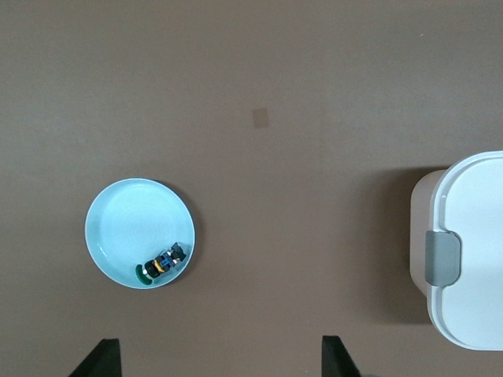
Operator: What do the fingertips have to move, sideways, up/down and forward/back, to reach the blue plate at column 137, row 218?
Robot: The three-part move needed to put the fingertips on the blue plate at column 137, row 218 is 16.9 centimeters to the left, 2.2 centimeters up and 40.7 centimeters forward.
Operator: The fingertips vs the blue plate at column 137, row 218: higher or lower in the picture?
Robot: The fingertips are lower in the picture.
